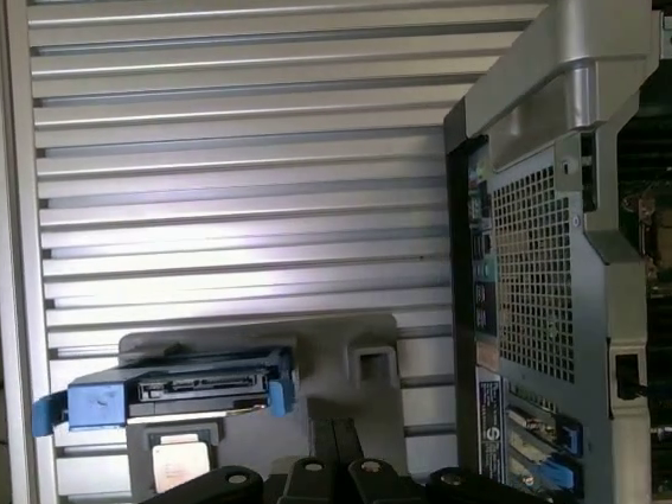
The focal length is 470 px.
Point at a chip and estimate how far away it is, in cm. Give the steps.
Location: (180, 465)
Edge pixels: (152, 465), (211, 458)
Apparent size = sqrt((211 - 152)^2 + (465 - 458)^2) = 59 px
Physical size ≈ 4.5 cm
Distance = focal length * physical size / apparent size = 470 * 4.5 / 59 = 35.8 cm
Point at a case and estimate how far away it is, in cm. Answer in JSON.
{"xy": [535, 237], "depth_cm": 25.7}
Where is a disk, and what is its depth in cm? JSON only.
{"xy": [197, 388], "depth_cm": 21.8}
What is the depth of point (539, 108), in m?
0.242
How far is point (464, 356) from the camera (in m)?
0.356
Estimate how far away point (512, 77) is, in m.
0.245
